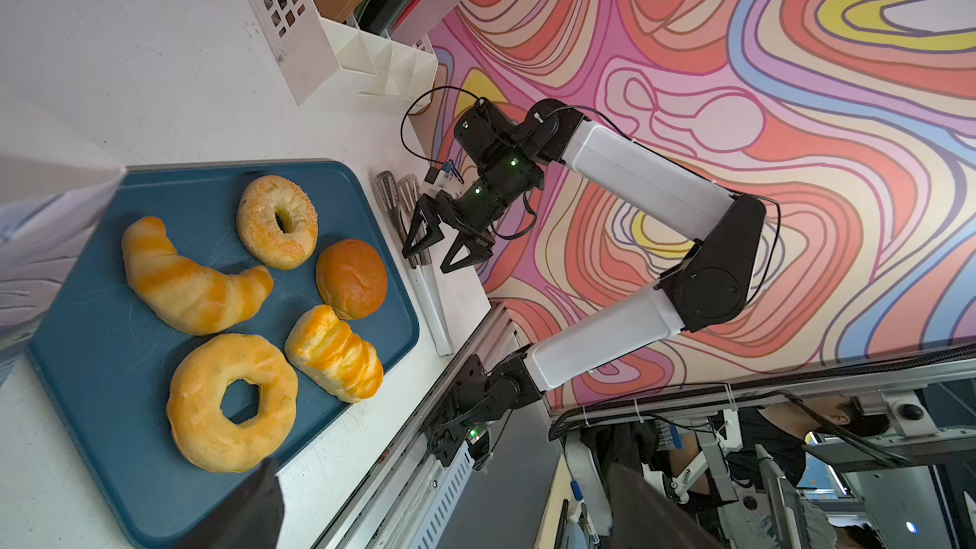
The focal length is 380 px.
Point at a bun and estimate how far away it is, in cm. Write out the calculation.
Location: (350, 272)
Endpoints: (318, 290), (385, 268)
Size in pixels = √((385 − 318)² + (290 − 268)²) = 71 px
True size ≈ 8.5 cm
Depth = focal length × true size ÷ size in pixels = 380 × 8.5 ÷ 71 = 45.5 cm
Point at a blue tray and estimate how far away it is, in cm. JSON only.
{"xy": [104, 351], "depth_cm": 27.0}
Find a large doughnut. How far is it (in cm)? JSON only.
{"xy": [220, 445], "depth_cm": 28.7}
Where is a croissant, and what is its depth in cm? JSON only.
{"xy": [201, 300], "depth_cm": 29.7}
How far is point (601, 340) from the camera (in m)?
0.475
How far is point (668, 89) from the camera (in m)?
0.615
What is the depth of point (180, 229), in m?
0.335
